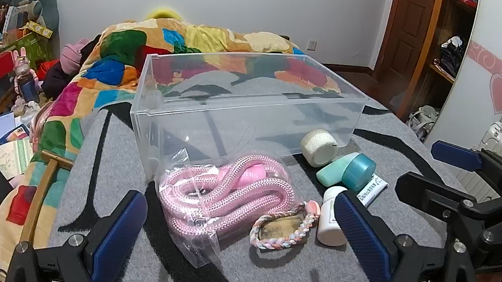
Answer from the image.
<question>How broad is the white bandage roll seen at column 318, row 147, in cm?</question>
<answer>~3.8 cm</answer>
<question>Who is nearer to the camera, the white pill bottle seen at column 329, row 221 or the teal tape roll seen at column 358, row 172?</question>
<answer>The white pill bottle</answer>
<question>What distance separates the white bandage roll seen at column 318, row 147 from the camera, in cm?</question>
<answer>~22.2 cm</answer>
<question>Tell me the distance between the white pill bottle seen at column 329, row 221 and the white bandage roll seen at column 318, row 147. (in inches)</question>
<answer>~3.5 in</answer>
